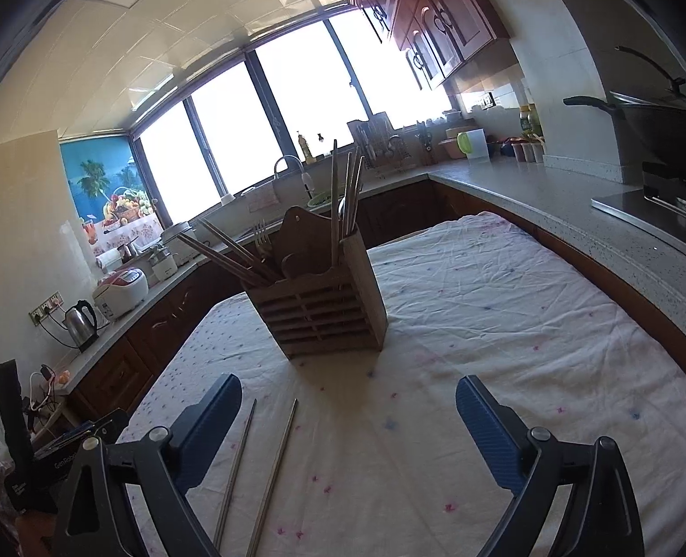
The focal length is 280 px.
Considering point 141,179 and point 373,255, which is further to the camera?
point 141,179

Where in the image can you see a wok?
[656,121]

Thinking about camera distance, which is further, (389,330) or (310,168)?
(310,168)

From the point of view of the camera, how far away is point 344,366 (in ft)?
1.050

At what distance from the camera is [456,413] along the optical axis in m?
0.203

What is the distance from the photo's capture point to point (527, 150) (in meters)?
0.785

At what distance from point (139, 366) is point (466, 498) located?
1.313 m

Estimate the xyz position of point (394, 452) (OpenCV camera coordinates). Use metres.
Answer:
(0.042, 0.142, 0.193)

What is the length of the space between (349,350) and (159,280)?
1.734 meters

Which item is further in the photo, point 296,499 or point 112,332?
point 112,332

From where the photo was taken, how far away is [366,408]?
249mm

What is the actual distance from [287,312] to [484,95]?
5.622 ft

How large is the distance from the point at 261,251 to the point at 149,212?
7.823 feet

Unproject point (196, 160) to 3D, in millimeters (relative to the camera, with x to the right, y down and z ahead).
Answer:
(-1257, -1044, 1998)

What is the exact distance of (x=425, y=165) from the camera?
5.164ft

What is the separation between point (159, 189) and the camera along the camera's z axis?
2.104 metres

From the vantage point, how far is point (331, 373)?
1.037ft

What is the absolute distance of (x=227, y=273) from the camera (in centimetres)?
156.9
